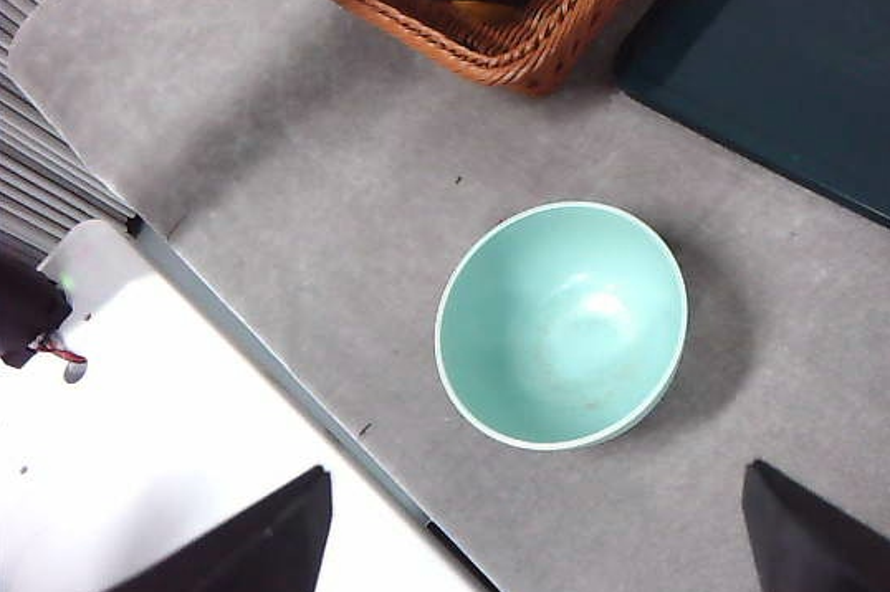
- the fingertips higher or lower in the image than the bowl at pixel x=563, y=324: lower
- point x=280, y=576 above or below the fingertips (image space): below
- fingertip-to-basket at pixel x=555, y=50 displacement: right 1 centimeter / up 6 centimeters / forward 31 centimeters
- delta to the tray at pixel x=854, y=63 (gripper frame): right 17 centimeters / up 5 centimeters / forward 31 centimeters
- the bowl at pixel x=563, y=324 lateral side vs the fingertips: right
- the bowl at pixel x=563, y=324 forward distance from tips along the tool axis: 26 centimeters
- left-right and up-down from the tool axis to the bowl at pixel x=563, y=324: right 1 centimeter / down 8 centimeters
